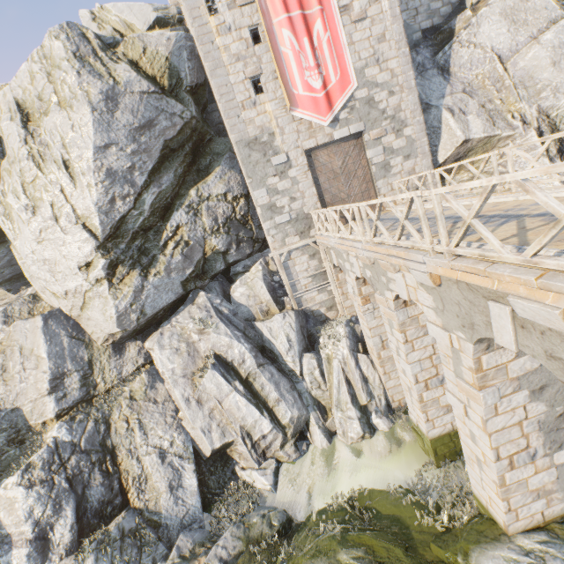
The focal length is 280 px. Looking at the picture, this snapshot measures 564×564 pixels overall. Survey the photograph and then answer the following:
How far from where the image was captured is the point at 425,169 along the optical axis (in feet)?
46.4

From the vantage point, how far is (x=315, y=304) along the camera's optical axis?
1499 centimetres

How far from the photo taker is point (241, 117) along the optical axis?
41.9 feet

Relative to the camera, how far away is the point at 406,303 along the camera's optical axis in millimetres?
8336

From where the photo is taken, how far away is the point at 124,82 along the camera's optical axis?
41.3ft

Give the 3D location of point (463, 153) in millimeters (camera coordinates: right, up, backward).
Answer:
(9056, 6412, -14102)

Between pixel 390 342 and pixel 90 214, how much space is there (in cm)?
1322

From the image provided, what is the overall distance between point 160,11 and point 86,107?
759cm

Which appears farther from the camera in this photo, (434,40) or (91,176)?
(434,40)

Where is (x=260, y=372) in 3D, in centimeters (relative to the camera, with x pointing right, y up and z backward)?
(-98, -409, -1278)

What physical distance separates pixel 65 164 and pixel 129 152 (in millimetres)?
2843

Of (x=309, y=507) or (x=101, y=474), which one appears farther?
(x=101, y=474)

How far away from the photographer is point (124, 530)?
10484mm

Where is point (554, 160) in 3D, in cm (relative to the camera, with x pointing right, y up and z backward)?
(1216, 540, -1257)

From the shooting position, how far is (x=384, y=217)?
12.2 meters

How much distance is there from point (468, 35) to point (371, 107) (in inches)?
272

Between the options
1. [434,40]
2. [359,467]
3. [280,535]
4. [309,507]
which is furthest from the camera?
[434,40]

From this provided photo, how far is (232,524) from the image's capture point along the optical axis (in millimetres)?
10086

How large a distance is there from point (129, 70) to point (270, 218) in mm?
9062

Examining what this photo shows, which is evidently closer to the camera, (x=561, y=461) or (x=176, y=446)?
(x=561, y=461)

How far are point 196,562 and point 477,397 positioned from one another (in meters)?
10.4

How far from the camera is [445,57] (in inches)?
588

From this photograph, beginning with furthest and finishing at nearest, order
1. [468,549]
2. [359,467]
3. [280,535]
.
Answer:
[359,467]
[280,535]
[468,549]
